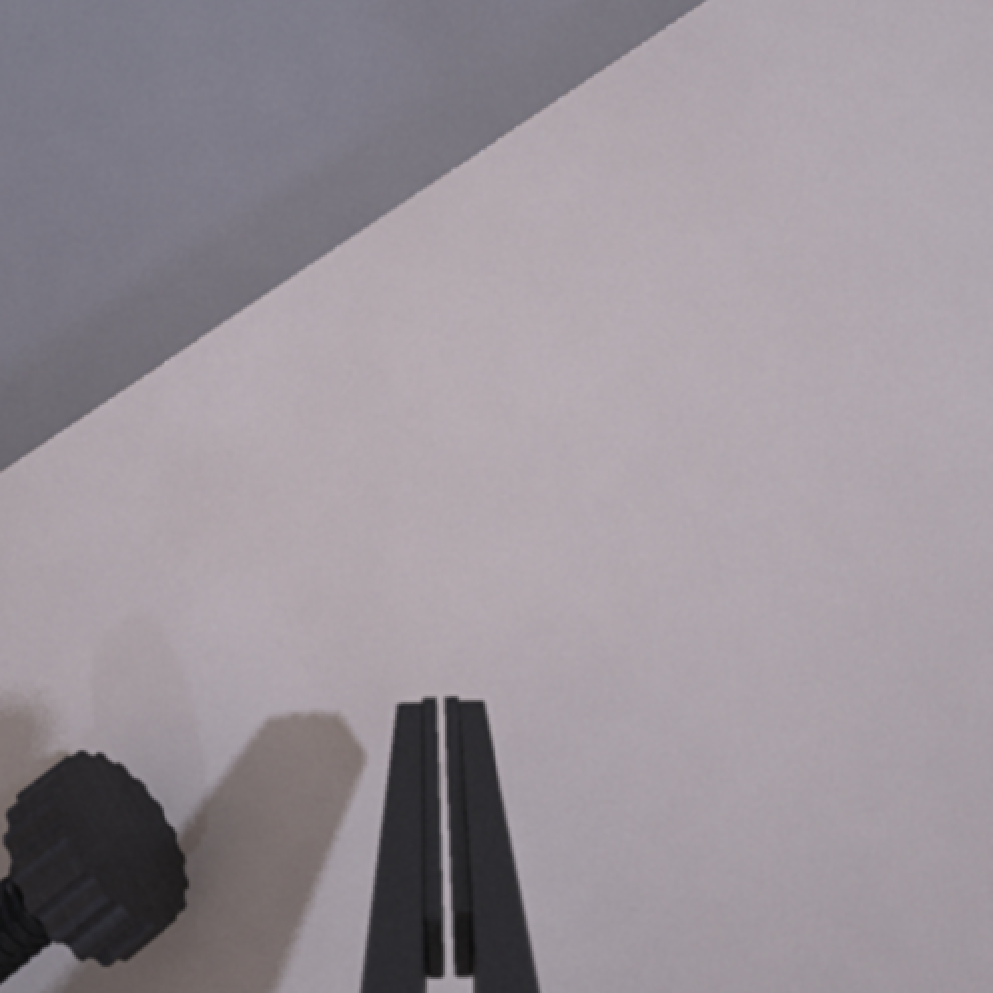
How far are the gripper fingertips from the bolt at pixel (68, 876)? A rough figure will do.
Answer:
7 centimeters from the fingertips.
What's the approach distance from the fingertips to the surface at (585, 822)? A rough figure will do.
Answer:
The surface at (585, 822): 1 centimeter.
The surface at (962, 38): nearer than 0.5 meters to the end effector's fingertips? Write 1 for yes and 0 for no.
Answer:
1
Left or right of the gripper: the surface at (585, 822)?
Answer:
It's right for the surface at (585, 822).
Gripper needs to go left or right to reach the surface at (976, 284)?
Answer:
Should be right.
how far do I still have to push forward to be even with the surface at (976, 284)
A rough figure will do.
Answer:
The surface at (976, 284): 9 centimeters.
